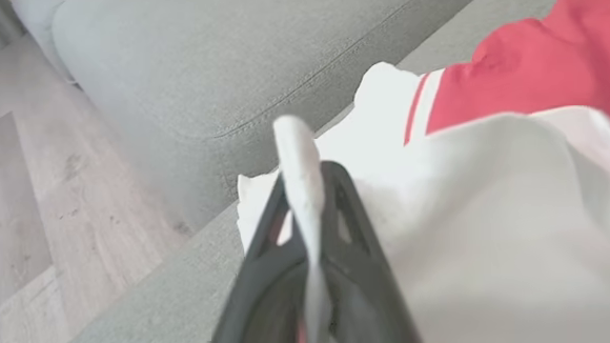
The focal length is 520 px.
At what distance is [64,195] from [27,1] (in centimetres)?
87.6

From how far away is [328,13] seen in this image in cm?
51.1

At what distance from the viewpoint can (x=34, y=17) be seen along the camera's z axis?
5.172ft

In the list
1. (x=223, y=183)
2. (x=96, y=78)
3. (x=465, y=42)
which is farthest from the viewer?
(x=96, y=78)

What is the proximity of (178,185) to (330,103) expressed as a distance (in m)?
0.19

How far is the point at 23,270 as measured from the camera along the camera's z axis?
1088 mm

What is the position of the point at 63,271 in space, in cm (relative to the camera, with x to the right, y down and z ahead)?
(-47.5, 19.7, 102.7)

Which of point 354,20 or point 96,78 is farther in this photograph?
point 96,78

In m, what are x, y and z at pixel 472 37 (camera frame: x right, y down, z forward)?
(0.115, -0.092, 0.344)

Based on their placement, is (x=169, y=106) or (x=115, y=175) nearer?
(x=169, y=106)

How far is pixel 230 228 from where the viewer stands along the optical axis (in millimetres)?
307

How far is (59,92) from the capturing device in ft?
6.27

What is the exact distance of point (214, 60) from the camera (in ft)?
1.74

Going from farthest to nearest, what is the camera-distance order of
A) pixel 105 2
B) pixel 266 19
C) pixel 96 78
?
1. pixel 105 2
2. pixel 96 78
3. pixel 266 19

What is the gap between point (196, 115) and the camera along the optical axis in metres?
0.50

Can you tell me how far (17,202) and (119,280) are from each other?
23.79 inches

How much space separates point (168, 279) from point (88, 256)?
826 mm

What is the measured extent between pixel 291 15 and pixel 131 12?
1.271 feet

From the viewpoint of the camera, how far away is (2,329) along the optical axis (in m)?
0.97

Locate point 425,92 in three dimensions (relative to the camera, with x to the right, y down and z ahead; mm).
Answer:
(63, -42, 267)

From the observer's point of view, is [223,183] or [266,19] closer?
[223,183]

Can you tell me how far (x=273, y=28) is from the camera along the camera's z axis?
52.4cm

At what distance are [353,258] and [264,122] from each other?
38.8cm
